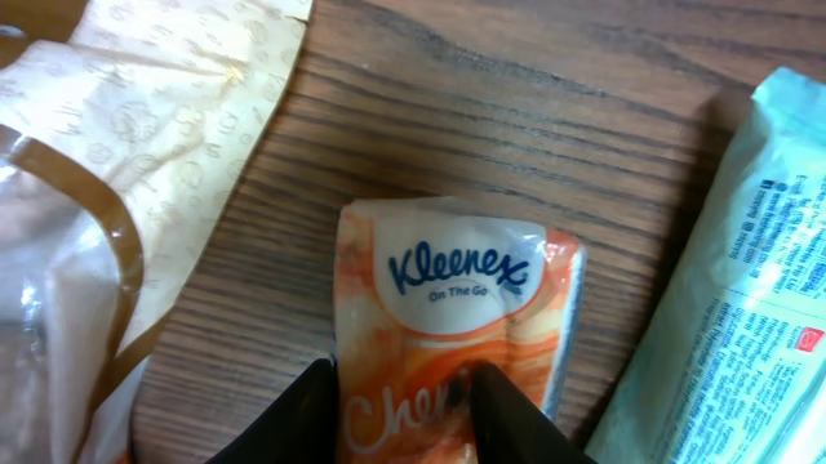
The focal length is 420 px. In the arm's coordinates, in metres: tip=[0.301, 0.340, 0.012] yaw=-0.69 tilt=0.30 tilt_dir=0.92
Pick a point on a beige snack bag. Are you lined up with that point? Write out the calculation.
Beige snack bag: at (138, 105)
Where the gripper would land: (408, 383)
Offset right in the picture: about -0.054 m
Offset up in the picture: about 0.061 m
Picture right, in the arm's axes = (cos(yaw), sin(yaw)) = (cos(-0.69), sin(-0.69)) = (0.771, -0.637)
Picture up, in the arm's axes = (-sin(yaw), cos(yaw)) = (0.637, 0.771)
Move = offset right * picture right + offset up * picture up = -0.054 * (0.771, -0.637) + 0.061 * (0.637, 0.771) = (-0.003, 0.081) m
Target = tip + move = (0.301, 0.340) + (-0.003, 0.081) = (0.298, 0.421) m
Distance to move = sqrt((-0.003)^2 + 0.081^2) = 0.081 m
Lined up (within 0.02 m)? 0.081 >= 0.02, so no
